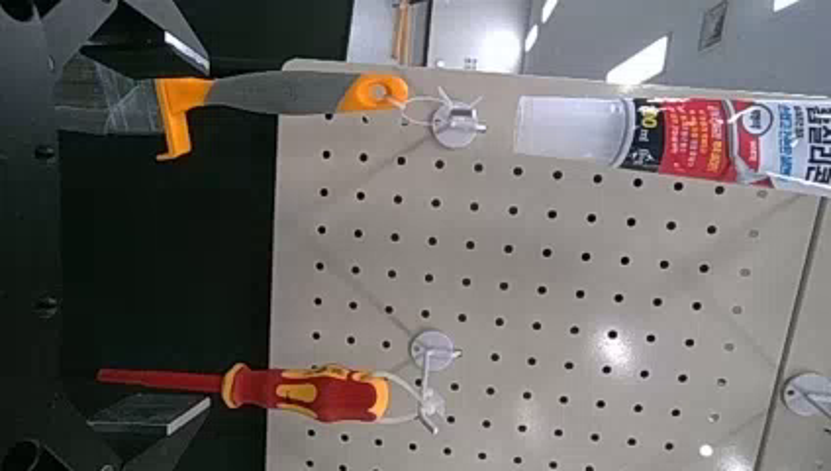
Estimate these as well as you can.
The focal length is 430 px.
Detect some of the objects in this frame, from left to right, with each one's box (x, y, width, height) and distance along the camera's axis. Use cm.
red yellow screwdriver: [98, 363, 292, 59]; 24.5 cm
white pegboard: [269, 69, 548, 402]; 32.6 cm
metal pegboard hook: [410, 330, 53, 104]; 33.6 cm

